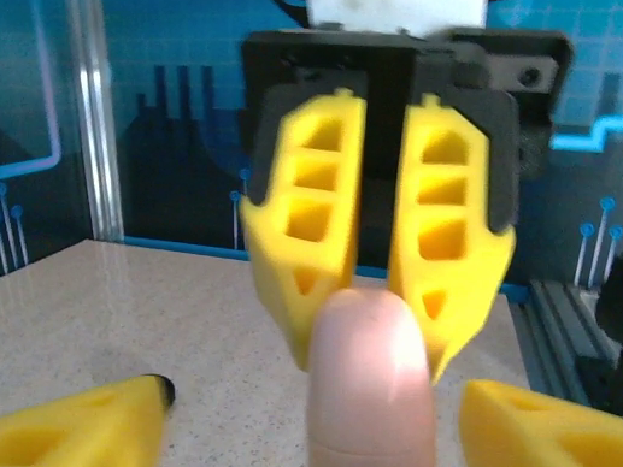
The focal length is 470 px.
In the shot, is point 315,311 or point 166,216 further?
point 166,216

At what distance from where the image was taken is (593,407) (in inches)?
16.79

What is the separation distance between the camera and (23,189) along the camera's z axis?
2.302 feet

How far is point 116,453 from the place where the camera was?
70mm

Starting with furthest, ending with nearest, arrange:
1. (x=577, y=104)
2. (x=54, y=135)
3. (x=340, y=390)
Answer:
(x=54, y=135), (x=577, y=104), (x=340, y=390)

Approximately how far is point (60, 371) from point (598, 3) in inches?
29.35

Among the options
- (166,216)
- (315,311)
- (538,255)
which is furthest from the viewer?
(166,216)

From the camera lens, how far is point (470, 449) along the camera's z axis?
3.34 inches

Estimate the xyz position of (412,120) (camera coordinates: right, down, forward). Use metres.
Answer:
(0.025, -0.028, 0.115)

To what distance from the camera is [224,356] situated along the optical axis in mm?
494

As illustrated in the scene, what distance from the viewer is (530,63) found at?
0.442 feet

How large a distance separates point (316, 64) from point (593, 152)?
62.1cm

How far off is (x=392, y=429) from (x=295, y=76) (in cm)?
10.4

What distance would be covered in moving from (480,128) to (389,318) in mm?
62

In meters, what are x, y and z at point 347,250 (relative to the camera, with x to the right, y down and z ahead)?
(0.008, 0.004, 0.105)

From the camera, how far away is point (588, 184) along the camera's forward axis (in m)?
0.640

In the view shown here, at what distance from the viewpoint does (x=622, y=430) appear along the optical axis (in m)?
0.068

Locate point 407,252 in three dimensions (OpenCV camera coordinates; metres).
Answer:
(0.020, 0.004, 0.100)

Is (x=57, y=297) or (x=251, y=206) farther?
(x=57, y=297)

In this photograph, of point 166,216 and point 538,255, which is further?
point 166,216

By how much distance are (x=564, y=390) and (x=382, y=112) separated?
44.5 centimetres

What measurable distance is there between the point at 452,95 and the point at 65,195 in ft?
2.642

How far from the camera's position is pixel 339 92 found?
0.124 meters
